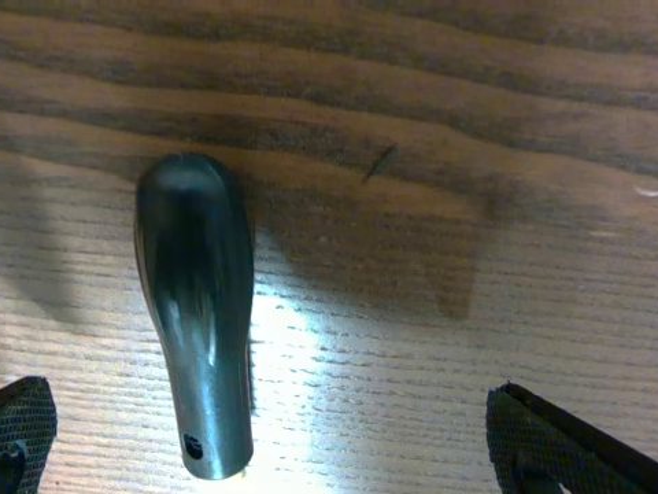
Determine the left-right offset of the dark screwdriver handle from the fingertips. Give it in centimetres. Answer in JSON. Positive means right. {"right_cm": -1.5}
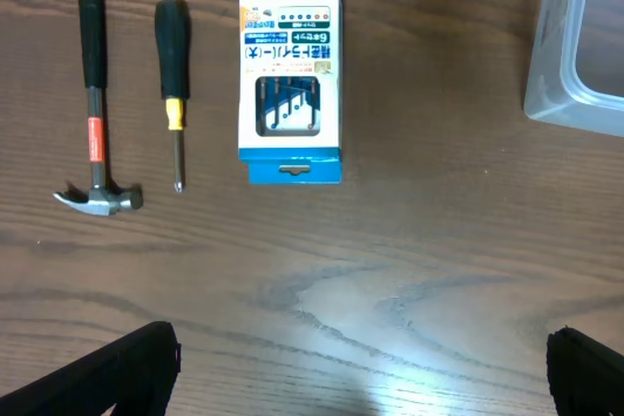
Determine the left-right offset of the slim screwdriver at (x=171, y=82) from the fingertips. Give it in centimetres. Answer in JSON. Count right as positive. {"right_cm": -15.1}
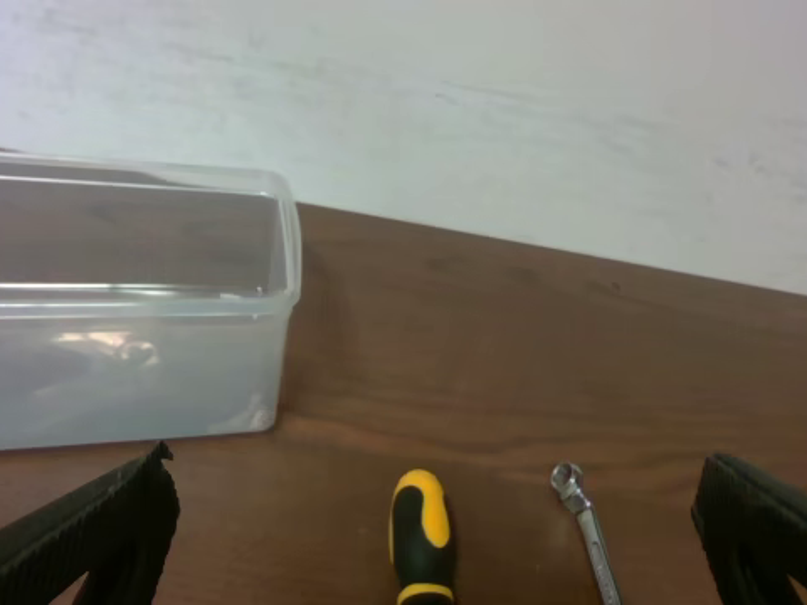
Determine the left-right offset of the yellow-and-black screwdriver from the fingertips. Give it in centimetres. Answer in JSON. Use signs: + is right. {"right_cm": -0.5}
